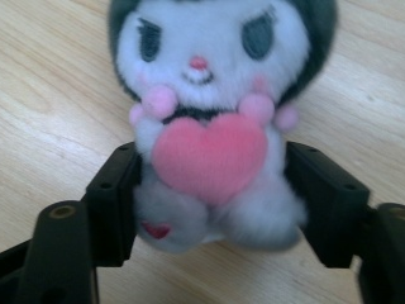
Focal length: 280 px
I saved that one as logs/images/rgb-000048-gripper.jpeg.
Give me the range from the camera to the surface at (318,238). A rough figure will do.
roughly 0.08 metres
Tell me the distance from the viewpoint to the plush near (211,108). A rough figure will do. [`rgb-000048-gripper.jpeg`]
roughly 0.08 metres
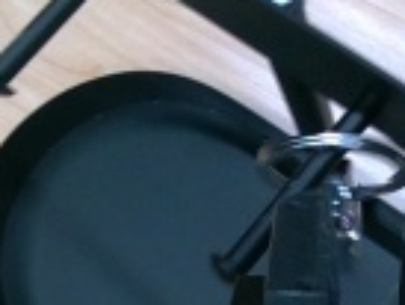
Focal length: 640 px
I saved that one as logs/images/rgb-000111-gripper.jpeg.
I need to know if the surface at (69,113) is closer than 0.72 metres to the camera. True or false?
true
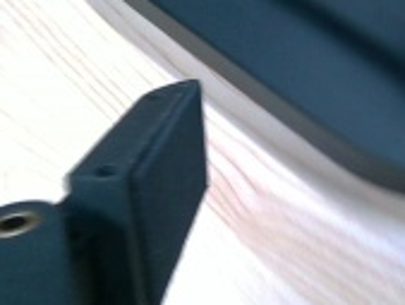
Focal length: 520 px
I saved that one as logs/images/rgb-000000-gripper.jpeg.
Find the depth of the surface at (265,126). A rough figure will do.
roughly 0.22 metres
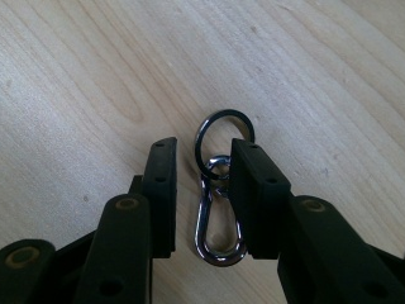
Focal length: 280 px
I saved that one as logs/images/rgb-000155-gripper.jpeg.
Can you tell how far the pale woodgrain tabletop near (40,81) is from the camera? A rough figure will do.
roughly 0.10 metres
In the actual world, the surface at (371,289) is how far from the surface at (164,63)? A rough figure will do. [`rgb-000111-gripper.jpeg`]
roughly 0.16 metres
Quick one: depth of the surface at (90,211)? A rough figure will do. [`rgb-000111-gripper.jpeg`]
roughly 0.33 metres
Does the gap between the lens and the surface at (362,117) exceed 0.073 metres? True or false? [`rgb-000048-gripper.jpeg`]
true
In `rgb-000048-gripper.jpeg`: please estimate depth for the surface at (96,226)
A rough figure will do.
roughly 0.07 metres
